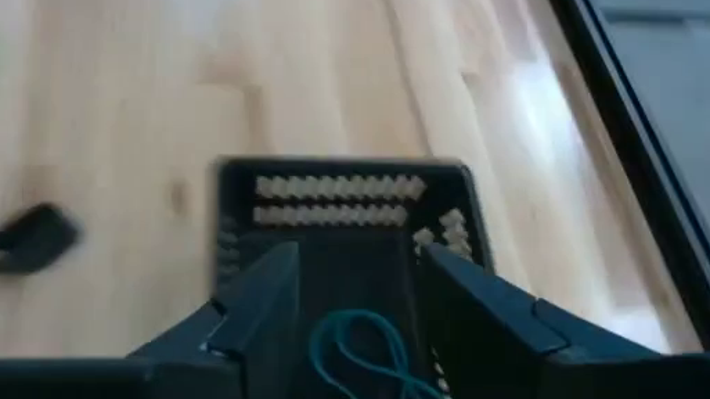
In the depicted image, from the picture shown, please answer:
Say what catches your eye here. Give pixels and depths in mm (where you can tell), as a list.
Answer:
- bin [342,193]: 204 mm
- teal band [370,366]

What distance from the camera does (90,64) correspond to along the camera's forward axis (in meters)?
0.236

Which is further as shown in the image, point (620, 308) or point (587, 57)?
point (587, 57)

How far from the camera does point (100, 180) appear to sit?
21.3cm

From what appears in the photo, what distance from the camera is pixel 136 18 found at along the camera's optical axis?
0.255 m

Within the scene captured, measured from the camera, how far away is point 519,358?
0.068 metres

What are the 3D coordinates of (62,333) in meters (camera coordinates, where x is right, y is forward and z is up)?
(-0.124, 0.184, -0.057)

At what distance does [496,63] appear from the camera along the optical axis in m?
0.314

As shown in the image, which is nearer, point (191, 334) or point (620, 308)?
point (191, 334)

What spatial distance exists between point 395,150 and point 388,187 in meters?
0.063

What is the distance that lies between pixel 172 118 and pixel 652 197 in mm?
290

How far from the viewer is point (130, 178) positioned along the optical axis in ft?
0.713

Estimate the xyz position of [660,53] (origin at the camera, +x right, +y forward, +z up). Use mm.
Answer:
(1160, 1774, 556)

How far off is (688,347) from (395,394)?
0.573ft

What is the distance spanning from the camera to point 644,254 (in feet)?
0.916

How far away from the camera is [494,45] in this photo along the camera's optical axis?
321 mm

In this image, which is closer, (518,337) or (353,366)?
(518,337)

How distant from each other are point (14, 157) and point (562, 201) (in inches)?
11.77
